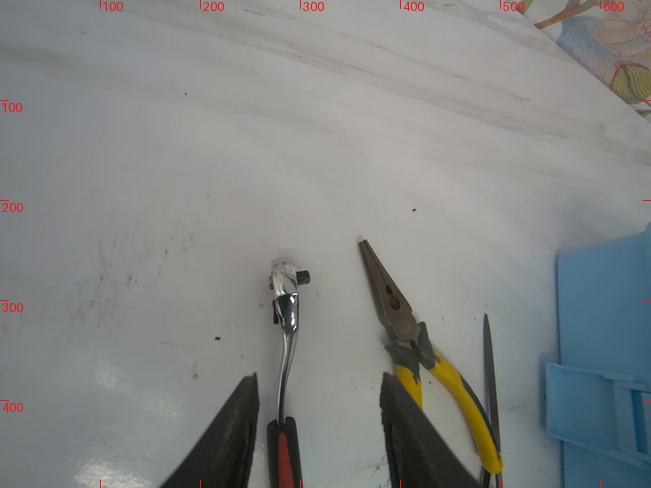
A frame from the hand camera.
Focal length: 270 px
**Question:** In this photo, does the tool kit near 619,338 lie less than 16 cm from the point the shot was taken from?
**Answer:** Nope

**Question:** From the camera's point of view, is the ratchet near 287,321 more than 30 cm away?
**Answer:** Nope

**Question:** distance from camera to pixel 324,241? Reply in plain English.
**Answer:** About 19.4 cm.

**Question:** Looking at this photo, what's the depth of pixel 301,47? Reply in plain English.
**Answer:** Close to 22.9 cm.

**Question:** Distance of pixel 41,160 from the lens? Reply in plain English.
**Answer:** About 15.3 cm from the camera.

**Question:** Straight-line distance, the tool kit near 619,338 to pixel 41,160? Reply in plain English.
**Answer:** It comes to 38.4 cm.

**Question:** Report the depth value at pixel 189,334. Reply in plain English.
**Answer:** Depth: 15.6 cm.

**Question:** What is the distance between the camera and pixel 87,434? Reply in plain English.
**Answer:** Depth: 13.3 cm.

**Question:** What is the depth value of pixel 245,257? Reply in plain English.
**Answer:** The camera is 17.5 cm from pixel 245,257.

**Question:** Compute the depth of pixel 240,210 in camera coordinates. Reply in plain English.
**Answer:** I'd estimate 18.1 cm.

